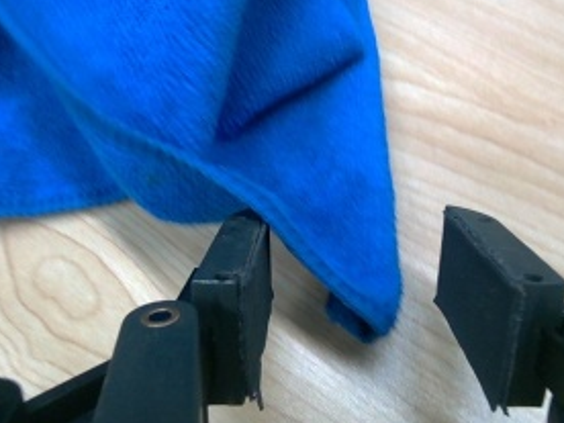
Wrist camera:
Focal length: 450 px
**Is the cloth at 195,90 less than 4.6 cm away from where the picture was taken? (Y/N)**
N.

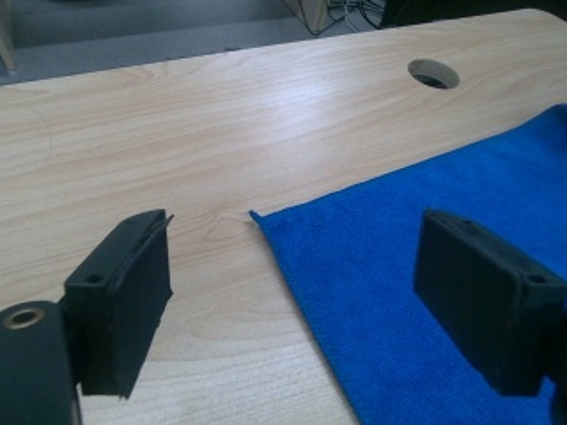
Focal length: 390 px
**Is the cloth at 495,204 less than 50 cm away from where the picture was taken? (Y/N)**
Y.

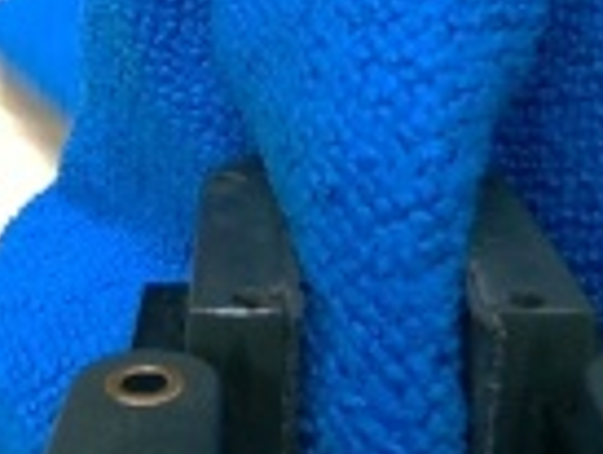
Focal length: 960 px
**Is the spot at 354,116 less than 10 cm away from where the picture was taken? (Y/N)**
Y.

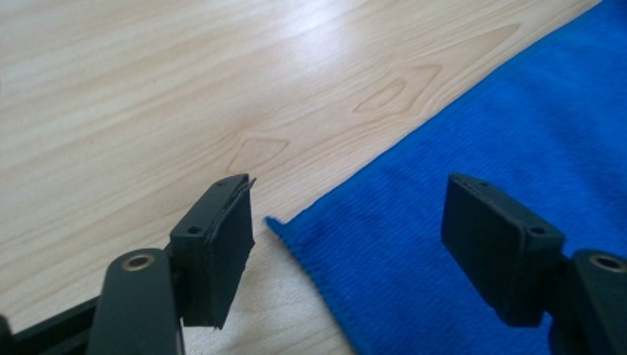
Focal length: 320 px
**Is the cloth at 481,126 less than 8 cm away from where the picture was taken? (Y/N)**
N.

